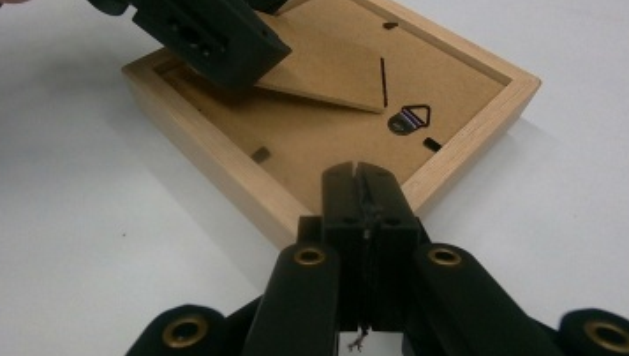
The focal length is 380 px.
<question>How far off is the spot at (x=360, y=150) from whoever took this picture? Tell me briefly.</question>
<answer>The camera is 13.4cm from the spot at (x=360, y=150).</answer>
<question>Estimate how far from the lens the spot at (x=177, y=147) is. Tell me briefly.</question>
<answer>The camera is 16.0cm from the spot at (x=177, y=147).</answer>
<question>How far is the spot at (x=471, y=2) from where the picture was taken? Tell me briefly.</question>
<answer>Estimated at 24.2cm.</answer>
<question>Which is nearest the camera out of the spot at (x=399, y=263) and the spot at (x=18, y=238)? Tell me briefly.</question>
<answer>That's the spot at (x=399, y=263).</answer>
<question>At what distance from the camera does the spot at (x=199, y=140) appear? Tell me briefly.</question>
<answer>13.0cm from the camera.</answer>
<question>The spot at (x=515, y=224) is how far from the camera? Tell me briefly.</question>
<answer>Roughly 14.9cm from the viewpoint.</answer>
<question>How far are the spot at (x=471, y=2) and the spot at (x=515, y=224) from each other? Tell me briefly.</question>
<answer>Roughly 16.2cm in a straight line.</answer>
